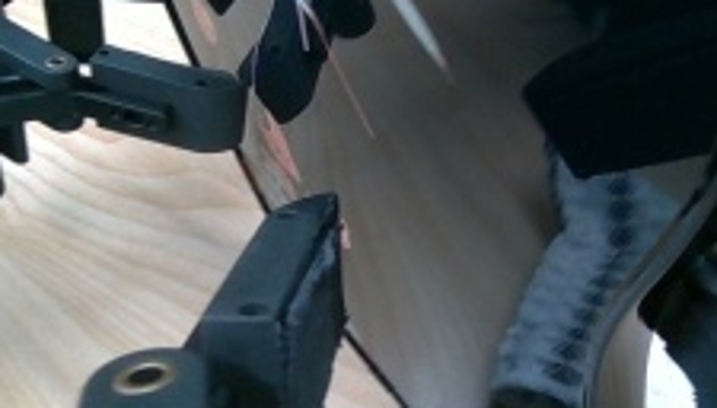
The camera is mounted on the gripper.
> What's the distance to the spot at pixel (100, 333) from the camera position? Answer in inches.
Around 11.7 inches.
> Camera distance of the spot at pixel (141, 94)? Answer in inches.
Roughly 8.9 inches from the viewpoint.
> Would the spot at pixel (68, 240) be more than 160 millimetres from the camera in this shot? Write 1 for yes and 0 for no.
1
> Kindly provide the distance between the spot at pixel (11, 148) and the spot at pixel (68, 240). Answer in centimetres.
roughly 9.0 centimetres
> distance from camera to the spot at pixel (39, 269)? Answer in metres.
Looks like 0.333 metres.
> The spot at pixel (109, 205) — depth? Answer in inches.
Approximately 13.6 inches.
